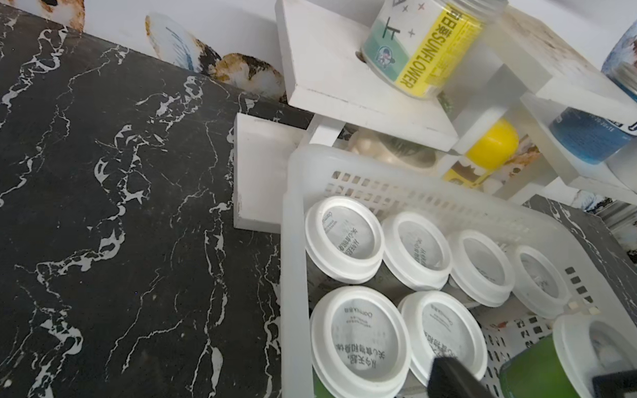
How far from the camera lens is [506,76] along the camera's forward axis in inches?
13.69

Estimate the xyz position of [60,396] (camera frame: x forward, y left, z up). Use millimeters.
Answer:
(212, 162, -115)

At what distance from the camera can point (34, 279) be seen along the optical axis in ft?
0.787

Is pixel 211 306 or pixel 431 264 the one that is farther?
pixel 431 264

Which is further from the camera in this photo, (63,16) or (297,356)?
(63,16)

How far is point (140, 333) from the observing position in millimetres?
252

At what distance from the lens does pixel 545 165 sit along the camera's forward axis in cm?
45.5

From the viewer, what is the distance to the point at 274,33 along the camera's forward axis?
1.471 ft

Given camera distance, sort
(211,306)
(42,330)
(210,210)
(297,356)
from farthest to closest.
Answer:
(210,210) > (211,306) > (42,330) > (297,356)

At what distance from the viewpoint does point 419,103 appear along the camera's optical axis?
29.9cm

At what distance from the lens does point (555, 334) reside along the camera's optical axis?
0.895ft

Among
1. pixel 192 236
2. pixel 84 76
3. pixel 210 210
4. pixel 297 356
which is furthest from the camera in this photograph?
pixel 84 76

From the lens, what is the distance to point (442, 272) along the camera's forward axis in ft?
0.979

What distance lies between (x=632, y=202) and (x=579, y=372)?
10.38 inches

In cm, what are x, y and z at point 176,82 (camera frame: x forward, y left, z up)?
(42.4, 18.2, 14.0)

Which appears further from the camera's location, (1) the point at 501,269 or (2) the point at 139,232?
(1) the point at 501,269

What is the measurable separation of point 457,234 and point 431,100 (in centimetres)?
12.0

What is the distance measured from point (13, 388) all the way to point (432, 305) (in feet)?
0.937

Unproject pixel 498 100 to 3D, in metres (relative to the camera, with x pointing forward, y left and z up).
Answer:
(0.360, -0.181, 0.095)

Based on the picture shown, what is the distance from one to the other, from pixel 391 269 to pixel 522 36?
0.215m

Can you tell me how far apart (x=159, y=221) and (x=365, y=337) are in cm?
20.0

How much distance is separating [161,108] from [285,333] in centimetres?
30.6

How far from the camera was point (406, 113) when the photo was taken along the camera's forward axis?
0.278 meters
